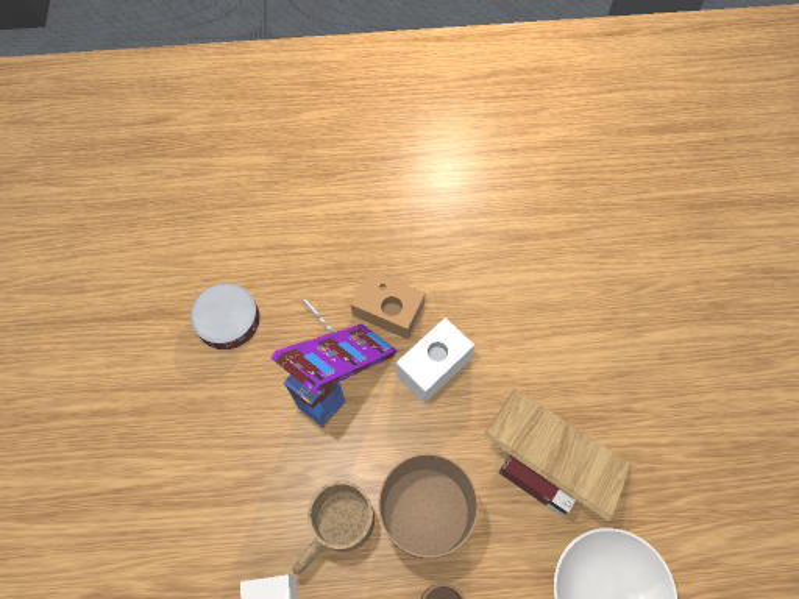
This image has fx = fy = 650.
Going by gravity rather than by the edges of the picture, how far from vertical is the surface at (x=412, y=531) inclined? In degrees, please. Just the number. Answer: 90
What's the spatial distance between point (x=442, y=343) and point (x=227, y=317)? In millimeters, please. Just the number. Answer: 280
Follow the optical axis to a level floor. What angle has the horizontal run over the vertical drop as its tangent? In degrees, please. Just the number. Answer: 24
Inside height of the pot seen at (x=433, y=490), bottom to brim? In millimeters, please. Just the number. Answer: 81
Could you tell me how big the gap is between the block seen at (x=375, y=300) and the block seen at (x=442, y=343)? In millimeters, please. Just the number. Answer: 26
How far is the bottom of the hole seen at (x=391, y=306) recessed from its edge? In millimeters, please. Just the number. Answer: 23
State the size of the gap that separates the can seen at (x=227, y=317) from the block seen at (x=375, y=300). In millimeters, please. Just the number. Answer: 124
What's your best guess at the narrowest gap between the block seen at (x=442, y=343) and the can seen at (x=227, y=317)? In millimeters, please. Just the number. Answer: 196
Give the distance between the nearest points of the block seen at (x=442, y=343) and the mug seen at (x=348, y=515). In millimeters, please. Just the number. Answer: 134
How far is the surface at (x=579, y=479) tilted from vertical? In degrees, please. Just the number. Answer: 56
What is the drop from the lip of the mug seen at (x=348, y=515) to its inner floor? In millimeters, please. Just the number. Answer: 60
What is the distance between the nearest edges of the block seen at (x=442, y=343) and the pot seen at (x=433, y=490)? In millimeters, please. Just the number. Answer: 79
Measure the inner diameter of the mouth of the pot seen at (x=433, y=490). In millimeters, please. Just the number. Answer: 103
